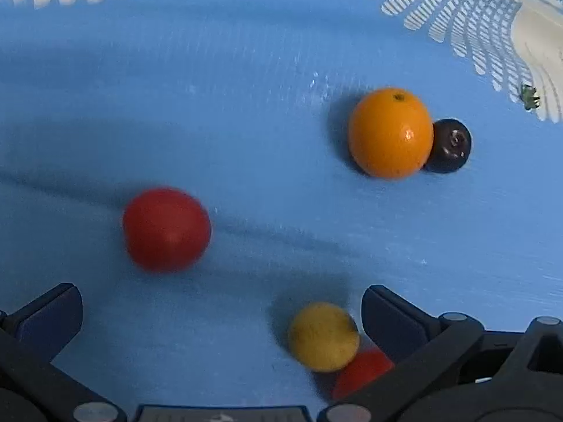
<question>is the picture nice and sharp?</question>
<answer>not really, it looks a bit soft and blurry.</answer>
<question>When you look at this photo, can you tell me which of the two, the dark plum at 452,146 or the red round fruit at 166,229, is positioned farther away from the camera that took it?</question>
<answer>dark plum</answer>
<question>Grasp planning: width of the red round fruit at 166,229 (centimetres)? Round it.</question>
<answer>3</answer>
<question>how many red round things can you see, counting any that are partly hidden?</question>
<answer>there are two, one of them partly hidden by the gripper.</answer>
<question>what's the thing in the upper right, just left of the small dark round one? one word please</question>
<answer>orange</answer>
